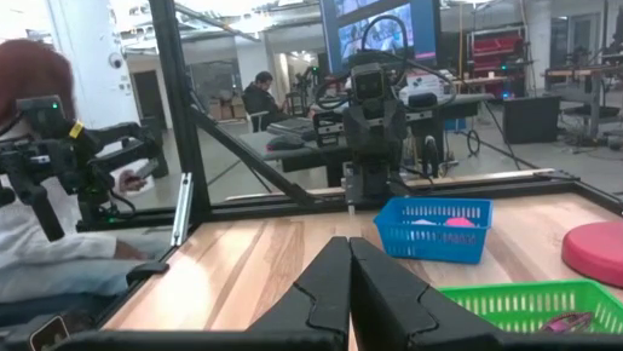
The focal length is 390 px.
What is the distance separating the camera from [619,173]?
125.96 inches

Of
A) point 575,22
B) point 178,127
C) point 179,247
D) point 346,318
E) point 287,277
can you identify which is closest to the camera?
point 346,318

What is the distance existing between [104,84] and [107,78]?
0.190 ft

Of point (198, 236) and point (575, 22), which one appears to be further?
point (575, 22)

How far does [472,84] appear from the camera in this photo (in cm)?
427.5

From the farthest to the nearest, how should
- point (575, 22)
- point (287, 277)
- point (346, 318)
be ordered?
point (575, 22) → point (287, 277) → point (346, 318)

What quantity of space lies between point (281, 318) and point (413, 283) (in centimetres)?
2.8

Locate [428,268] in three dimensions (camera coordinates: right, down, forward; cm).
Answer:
(15.5, 12.3, 51.7)

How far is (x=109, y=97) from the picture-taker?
3.497m

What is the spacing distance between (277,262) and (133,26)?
413.8cm

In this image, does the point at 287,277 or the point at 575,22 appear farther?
the point at 575,22

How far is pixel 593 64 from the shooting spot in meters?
4.054

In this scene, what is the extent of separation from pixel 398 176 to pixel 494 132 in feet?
12.724

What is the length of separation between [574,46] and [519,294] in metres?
4.856

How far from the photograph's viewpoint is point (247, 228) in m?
0.747

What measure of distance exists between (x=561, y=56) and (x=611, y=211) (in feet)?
14.475

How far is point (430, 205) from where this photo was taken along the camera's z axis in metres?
0.616

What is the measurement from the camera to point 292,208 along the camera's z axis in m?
0.790

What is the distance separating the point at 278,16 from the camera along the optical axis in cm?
424.2

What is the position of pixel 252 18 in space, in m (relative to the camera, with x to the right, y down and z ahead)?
(-0.637, -1.676, 4.234)

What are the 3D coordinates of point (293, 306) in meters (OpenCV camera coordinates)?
(-0.003, 0.022, 0.066)

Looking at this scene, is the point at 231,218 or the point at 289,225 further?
the point at 231,218

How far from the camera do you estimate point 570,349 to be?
0.115 feet
